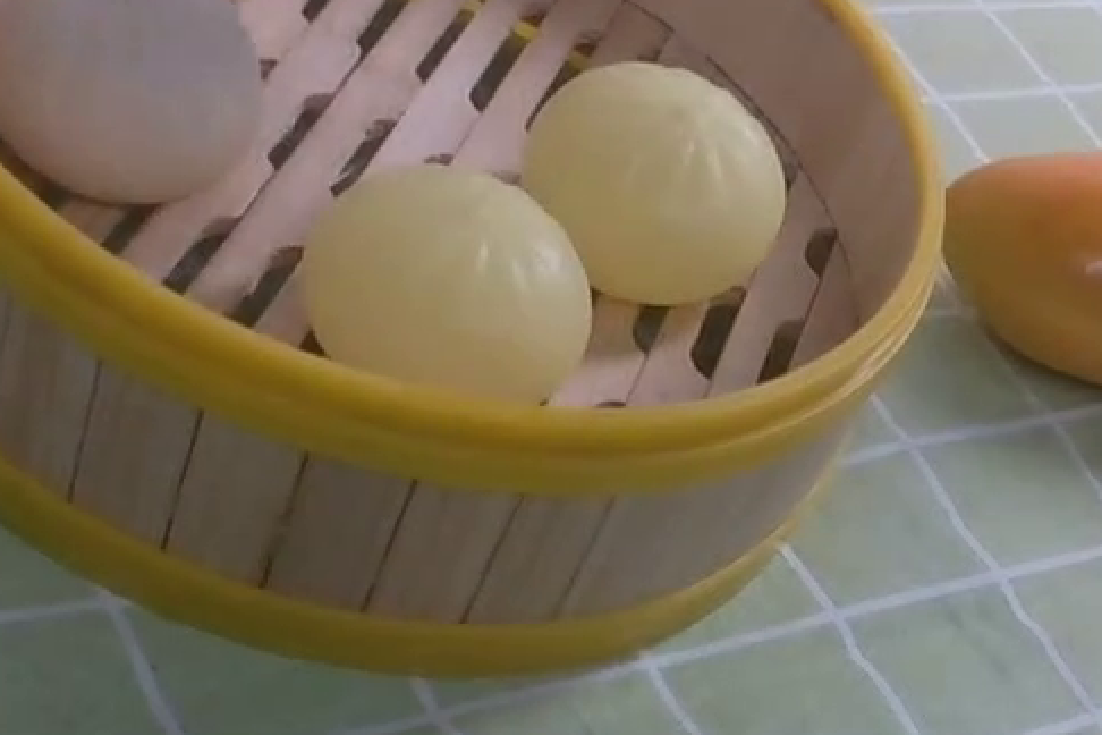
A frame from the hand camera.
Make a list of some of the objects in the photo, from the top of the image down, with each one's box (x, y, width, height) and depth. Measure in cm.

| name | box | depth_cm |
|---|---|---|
| white round object | [522, 61, 265, 245] | 41.1 |
| white round object | [297, 163, 295, 241] | 36.7 |

